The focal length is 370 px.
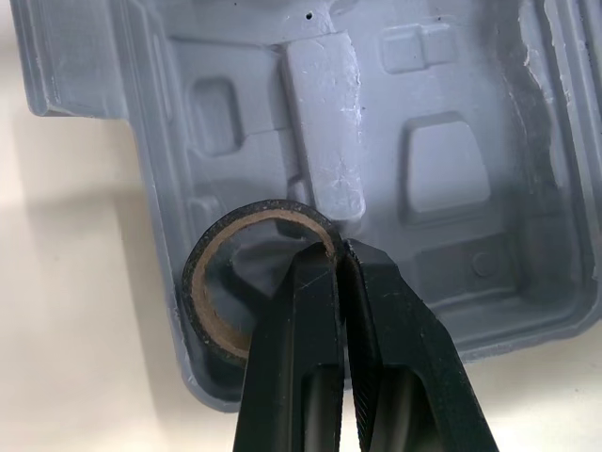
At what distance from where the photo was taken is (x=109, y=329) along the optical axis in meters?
0.110

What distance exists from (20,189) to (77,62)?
0.045 metres

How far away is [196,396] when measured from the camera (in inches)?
3.67

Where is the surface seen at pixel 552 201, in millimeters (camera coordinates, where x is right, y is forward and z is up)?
(76, 111, 7)

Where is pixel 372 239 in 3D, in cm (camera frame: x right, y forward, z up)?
(2.1, 11.0, -0.4)

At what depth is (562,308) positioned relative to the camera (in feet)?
0.346

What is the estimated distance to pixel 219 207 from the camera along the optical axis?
10.5 centimetres

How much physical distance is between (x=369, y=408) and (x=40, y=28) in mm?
113

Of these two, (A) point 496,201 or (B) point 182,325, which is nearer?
(B) point 182,325

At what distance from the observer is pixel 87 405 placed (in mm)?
109

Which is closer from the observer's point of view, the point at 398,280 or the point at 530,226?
the point at 398,280

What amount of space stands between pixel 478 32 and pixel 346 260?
0.086 m

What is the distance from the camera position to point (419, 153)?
4.44 inches

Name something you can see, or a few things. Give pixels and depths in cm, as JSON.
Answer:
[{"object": "tape roll", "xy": [202, 283], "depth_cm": 9.3}]

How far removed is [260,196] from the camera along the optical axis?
10.7 centimetres

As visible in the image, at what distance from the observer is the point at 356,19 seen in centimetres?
11.4

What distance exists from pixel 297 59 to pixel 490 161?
0.066 m
